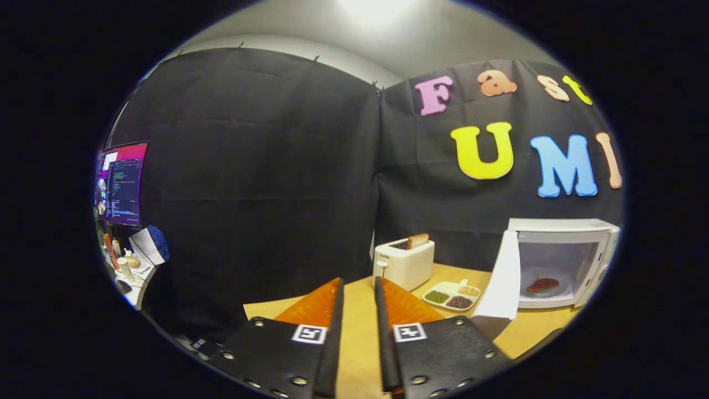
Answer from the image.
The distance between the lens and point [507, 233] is 28cm.
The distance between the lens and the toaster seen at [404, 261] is 44cm.
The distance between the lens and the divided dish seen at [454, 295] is 40cm.
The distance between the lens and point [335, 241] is 87cm.
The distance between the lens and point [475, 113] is 66cm.
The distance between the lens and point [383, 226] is 101cm.
